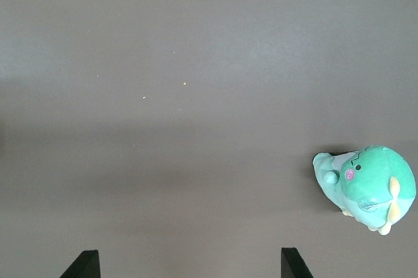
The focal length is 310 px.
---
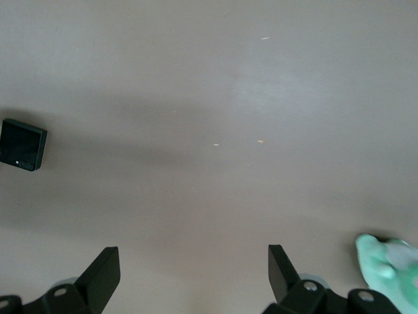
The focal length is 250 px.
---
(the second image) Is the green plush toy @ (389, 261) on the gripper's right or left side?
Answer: Right
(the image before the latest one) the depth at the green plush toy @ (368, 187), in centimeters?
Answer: About 43.6 centimeters
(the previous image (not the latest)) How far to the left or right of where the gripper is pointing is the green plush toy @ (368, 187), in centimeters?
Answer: Right by 23.8 centimeters
